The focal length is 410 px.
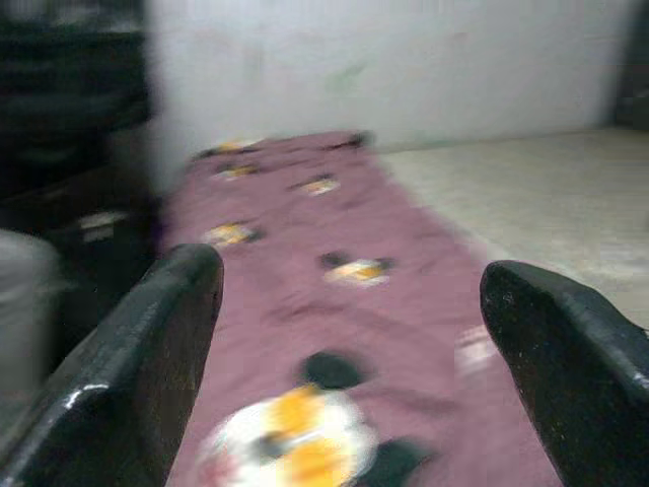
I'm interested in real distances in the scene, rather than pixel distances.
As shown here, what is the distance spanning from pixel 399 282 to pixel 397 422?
0.310 meters

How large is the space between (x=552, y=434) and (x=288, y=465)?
44.3 centimetres

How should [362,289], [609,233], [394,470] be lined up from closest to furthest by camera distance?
1. [394,470]
2. [362,289]
3. [609,233]

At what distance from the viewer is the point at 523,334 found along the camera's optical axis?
83 mm

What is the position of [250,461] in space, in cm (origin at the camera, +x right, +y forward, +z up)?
(-8.7, 45.9, -24.6)

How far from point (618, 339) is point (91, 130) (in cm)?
112.0

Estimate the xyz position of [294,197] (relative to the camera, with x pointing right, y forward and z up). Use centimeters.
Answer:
(-9.3, 112.9, 12.1)

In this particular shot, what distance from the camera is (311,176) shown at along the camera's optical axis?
1.258 m

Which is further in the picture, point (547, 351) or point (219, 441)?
point (219, 441)

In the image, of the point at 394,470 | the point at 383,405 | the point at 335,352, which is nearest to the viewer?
the point at 394,470

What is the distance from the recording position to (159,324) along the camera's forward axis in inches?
2.63

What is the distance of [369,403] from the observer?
0.521 m

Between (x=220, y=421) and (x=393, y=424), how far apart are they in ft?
0.701

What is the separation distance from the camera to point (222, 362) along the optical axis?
0.605 m

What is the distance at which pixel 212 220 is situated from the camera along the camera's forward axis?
40.03 inches

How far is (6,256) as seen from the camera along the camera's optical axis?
2.692 feet

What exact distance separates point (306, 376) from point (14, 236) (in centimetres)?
70.2

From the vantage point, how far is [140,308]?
0.069 m

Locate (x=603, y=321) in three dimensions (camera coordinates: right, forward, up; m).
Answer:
(0.044, 0.066, -0.013)

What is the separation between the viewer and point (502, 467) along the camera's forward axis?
38.8cm

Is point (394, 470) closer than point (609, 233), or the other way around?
point (394, 470)

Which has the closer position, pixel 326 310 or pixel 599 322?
pixel 599 322

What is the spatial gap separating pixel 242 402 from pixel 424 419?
23.2 centimetres
